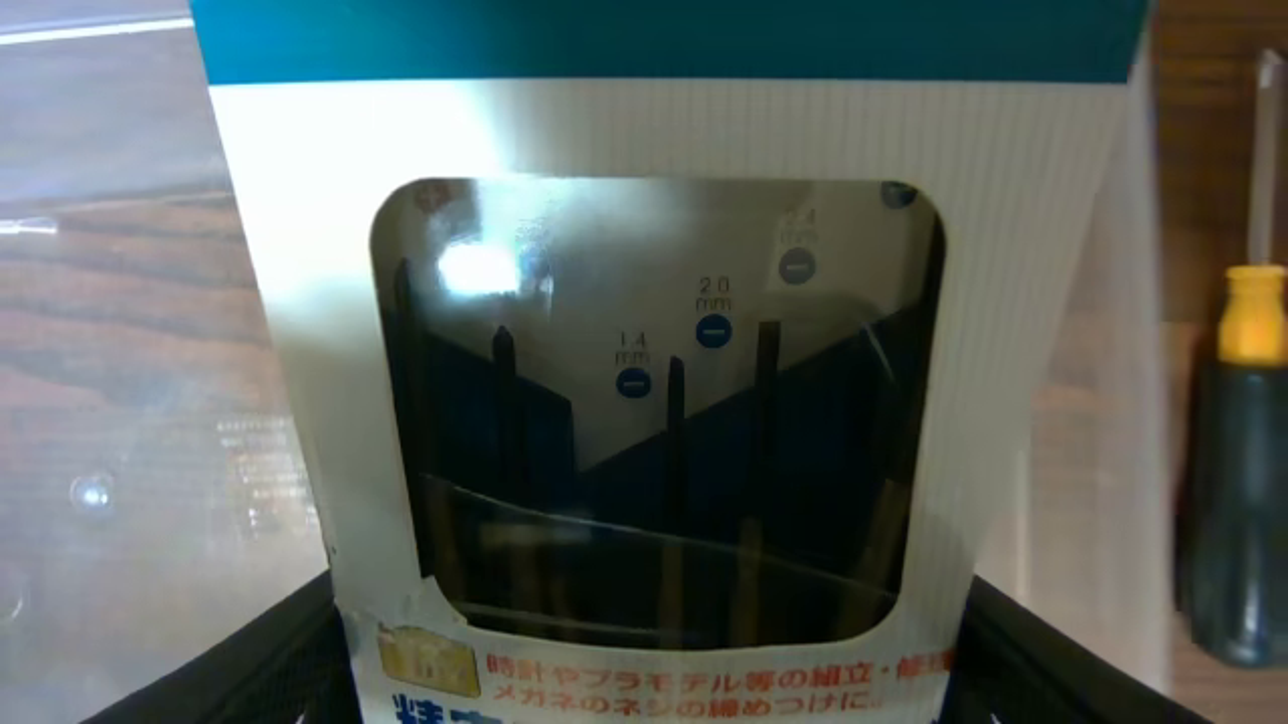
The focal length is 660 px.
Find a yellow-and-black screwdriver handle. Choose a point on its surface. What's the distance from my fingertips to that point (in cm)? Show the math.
Where the fingertips would meet: pixel (636, 599), depth ≈ 9.5 cm
Yellow-and-black screwdriver handle: pixel (1230, 483), depth ≈ 15.8 cm
Ahead = object depth − fingertip depth = 15.8 − 9.5 = 6.3 cm
Right of the fingertips ≈ 14.5 cm
Down from the fingertips ≈ -0.4 cm
Distance = √(ahead² + right² + down²) = √(6.3² + 14.5² + (-0.4)²) = 15.8 cm
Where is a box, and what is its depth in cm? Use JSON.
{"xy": [665, 240], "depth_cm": 6.5}
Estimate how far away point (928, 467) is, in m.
0.06
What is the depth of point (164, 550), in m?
0.19
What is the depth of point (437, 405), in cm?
6.8
